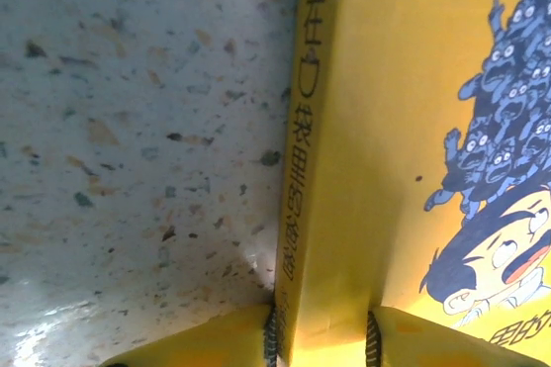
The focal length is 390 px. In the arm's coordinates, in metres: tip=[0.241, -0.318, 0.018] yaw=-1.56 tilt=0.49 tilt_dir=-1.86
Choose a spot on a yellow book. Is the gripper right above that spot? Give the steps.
Yellow book: at (458, 186)
Spot straight below the gripper: (321, 324)
Gap right in the picture ≈ 0.027 m
Gap up in the picture ≈ 0.037 m
Picture right, in the arm's axes = (cos(yaw), sin(yaw)) = (cos(-1.56), sin(-1.56)) = (0.011, -1.000)
Picture up, in the arm's axes = (-sin(yaw), cos(yaw)) = (1.000, 0.011)
Move = gap right × picture right + gap up × picture up = 0.027 × (0.011, -1.000) + 0.037 × (1.000, 0.011) = (0.037, -0.027) m
New position = tip + move = (0.241, -0.318) + (0.037, -0.027) = (0.278, -0.345) m
Length of the move = √(0.037² + (-0.027)²) = 0.046 m
Lined up (within 0.02 m)? 0.046 ≥ 0.02, so no
